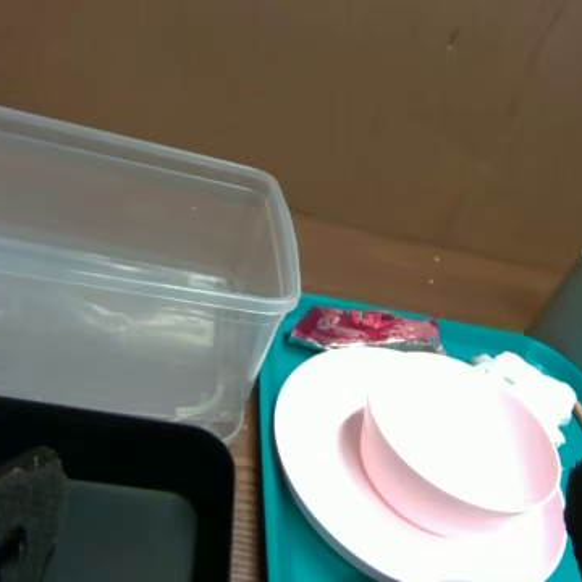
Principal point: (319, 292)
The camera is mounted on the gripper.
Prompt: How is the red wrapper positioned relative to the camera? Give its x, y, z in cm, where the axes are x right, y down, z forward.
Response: (1.2, 2.7, 39.6)

